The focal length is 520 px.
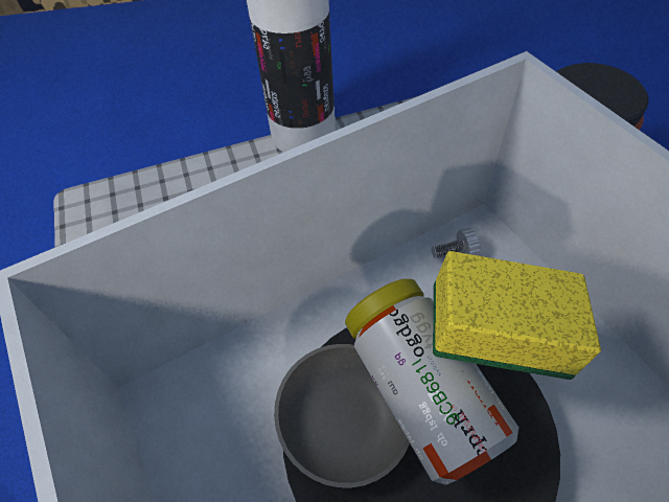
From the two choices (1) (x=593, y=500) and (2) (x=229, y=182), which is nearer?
(2) (x=229, y=182)

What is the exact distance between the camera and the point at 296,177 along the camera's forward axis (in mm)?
359

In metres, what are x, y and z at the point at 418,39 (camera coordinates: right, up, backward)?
(0.117, 0.293, -0.716)

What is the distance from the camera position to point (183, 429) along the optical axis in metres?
0.408

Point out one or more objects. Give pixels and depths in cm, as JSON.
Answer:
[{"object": "bowl", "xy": [337, 419], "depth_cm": 39.1}, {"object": "sponge", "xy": [513, 316], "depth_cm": 30.8}, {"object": "jar", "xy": [429, 384], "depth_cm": 32.3}, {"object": "bolt", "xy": [462, 245], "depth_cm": 47.9}]

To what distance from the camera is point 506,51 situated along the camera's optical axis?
69.0 cm

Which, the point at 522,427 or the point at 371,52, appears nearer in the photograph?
the point at 522,427

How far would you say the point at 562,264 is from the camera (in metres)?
0.462

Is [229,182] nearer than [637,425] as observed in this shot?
Yes

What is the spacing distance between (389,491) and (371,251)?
0.206m

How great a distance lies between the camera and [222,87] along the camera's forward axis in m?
0.670

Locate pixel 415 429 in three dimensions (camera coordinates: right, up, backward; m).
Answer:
(0.051, -0.112, -0.325)

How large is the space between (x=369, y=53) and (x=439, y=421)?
535mm

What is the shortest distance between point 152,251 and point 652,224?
34.2 cm

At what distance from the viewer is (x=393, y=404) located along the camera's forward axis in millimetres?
339

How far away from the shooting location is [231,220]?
35.7cm

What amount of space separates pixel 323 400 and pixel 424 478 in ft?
0.303

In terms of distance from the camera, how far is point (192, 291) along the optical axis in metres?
0.390
